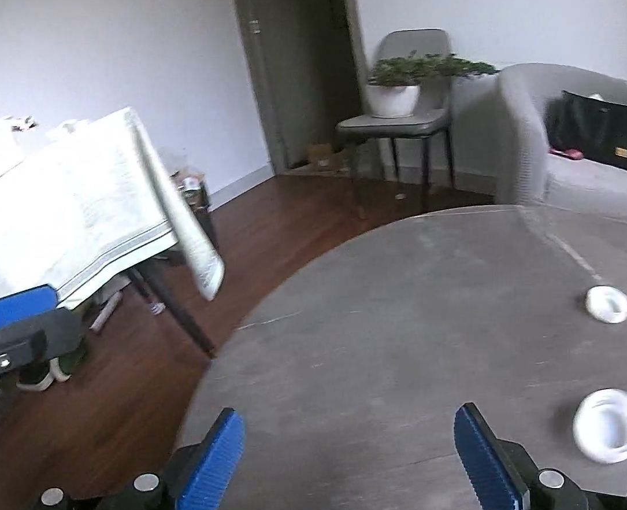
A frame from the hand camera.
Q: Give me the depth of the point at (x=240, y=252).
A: The depth is 1.540 m.
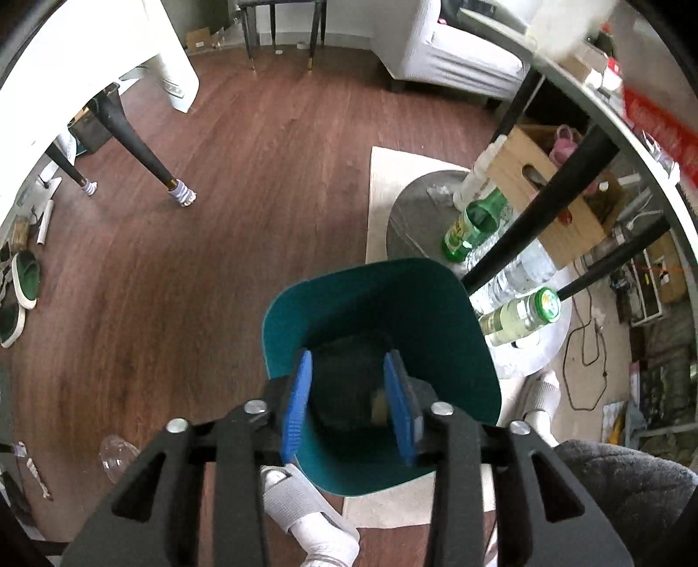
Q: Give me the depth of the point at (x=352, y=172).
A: The depth is 0.693 m.
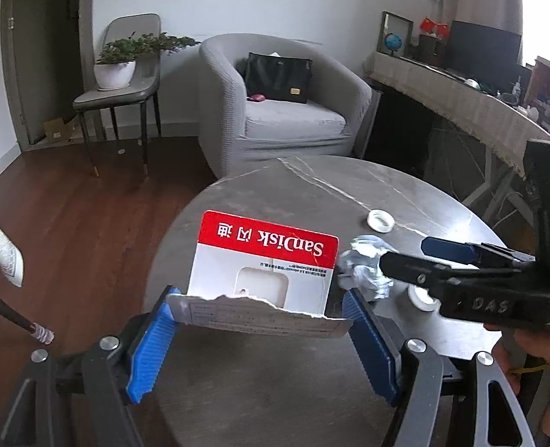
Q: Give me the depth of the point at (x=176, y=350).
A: The depth is 0.162 m.
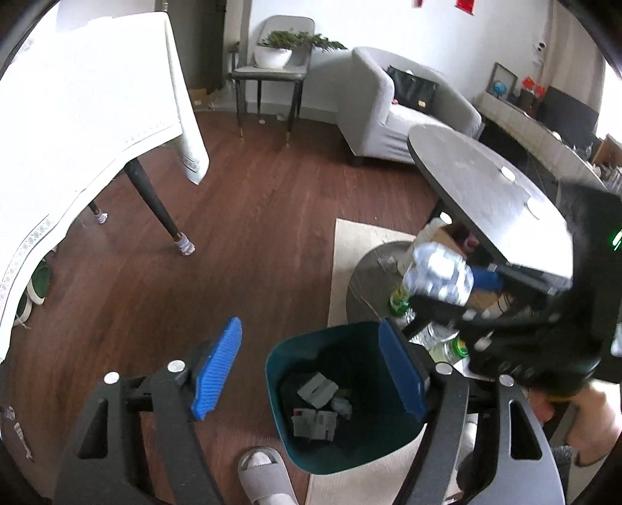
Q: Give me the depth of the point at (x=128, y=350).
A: The depth is 0.501 m.
